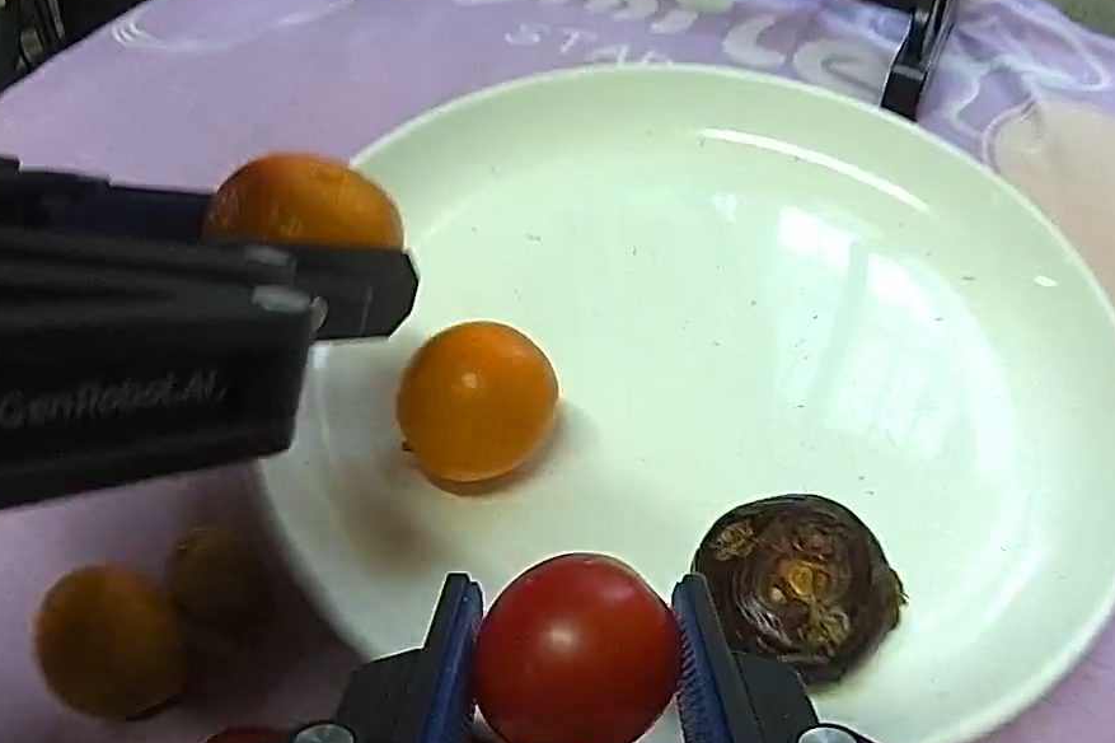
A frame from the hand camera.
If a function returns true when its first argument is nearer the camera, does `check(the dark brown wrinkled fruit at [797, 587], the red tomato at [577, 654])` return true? no
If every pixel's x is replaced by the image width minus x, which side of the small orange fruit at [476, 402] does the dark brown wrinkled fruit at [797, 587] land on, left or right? left
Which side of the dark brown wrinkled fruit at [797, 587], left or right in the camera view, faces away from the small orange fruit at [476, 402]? right
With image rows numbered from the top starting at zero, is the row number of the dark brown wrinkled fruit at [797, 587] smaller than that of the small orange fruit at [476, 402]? no
